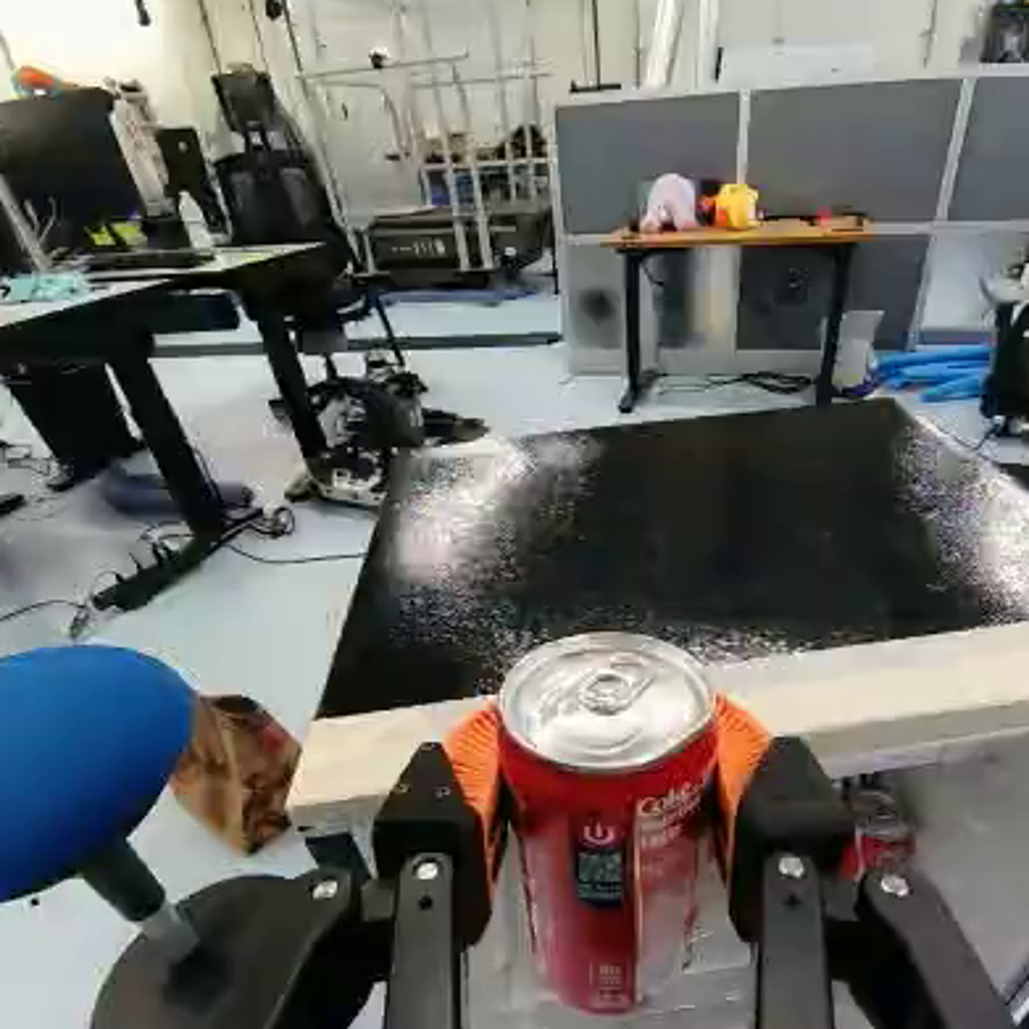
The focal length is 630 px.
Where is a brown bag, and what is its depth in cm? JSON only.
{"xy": [230, 780], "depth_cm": 108.1}
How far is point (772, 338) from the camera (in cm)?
306.1
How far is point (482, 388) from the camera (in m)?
3.243
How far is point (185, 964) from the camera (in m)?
0.887
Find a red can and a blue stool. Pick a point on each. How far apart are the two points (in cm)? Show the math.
Red can: pixel (593, 880), depth ≈ 16.3 cm
Blue stool: pixel (9, 782), depth ≈ 54.2 cm
Difference in the image plane ≈ 52.9 cm
Depth difference = 54.2 - 16.3 = 37.9 cm
Straight-line distance = sqrt(difference in the image plane^2 + depth difference^2) = sqrt(52.9^2 + 37.9^2) = 65.1 cm
